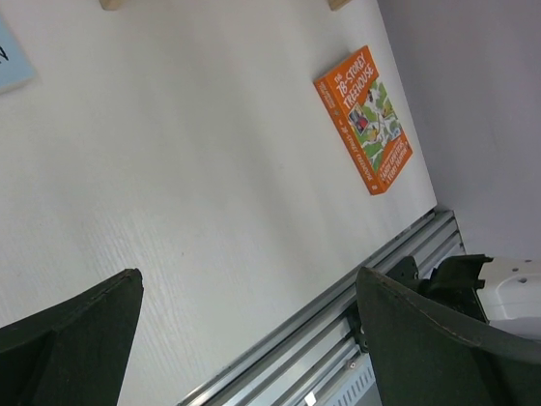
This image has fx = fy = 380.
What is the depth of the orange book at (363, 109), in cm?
60.0
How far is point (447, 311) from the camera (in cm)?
9.7
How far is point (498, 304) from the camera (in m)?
0.434
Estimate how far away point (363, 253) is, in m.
0.568
